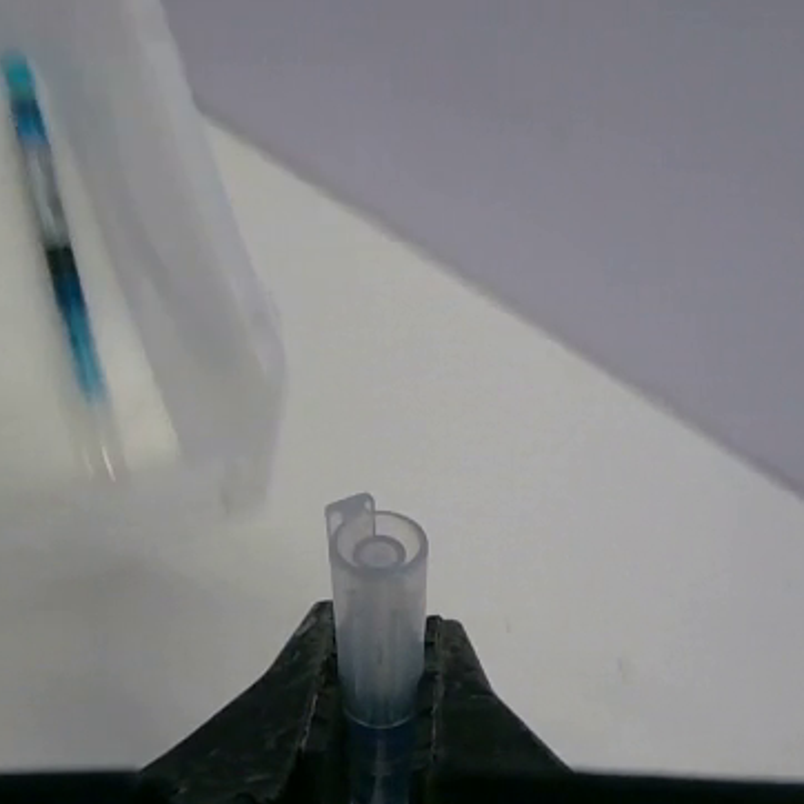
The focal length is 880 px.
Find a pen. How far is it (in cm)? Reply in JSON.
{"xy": [29, 121], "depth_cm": 29.2}
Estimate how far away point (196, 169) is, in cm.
26.2
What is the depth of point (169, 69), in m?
0.252
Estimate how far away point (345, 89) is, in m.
0.297
